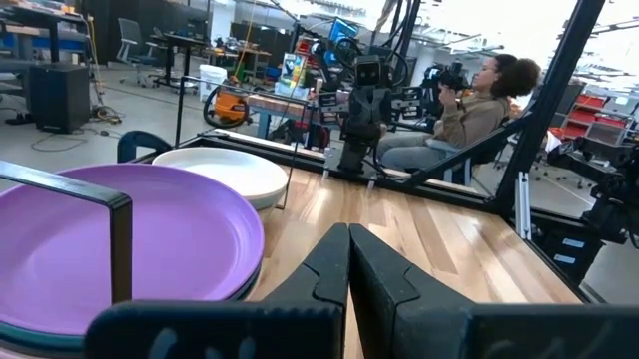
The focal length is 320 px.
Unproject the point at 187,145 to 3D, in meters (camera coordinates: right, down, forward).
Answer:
(-0.302, -0.083, 0.723)

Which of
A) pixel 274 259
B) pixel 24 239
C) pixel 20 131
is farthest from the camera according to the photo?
pixel 20 131

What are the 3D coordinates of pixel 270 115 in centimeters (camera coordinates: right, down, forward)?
(-29.9, -38.9, 187.6)

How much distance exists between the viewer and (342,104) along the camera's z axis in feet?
1.984

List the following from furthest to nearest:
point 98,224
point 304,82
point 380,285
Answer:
point 304,82, point 98,224, point 380,285

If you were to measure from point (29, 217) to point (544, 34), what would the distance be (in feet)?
18.620

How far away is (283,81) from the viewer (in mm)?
2142

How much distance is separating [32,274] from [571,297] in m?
0.634

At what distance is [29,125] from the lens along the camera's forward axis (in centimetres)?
309.0

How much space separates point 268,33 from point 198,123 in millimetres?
1785

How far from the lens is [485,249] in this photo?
1.866 feet

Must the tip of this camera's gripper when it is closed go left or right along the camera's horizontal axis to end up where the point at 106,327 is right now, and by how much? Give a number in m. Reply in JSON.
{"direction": "left", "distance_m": 0.033}

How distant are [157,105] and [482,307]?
538.6 cm

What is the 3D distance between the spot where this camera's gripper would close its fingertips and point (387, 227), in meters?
0.479

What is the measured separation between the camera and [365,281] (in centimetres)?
7.8

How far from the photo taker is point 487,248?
1.887 feet

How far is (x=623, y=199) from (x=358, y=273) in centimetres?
91.9

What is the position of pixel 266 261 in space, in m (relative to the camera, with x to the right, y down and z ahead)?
(-0.070, 0.101, 0.409)

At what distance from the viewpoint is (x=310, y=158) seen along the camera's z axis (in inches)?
32.51

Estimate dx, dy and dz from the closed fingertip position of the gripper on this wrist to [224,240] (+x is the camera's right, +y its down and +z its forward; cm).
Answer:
(-9.9, 3.5, 18.6)

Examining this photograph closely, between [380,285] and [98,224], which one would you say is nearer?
[380,285]

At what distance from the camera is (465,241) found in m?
0.583

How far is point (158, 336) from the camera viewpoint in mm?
34

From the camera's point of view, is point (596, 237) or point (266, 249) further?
point (596, 237)

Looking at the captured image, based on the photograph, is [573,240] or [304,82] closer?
[573,240]

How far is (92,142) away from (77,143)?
0.379 feet

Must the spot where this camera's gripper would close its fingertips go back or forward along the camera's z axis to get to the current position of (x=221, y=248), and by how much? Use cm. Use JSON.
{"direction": "forward", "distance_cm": 17.8}
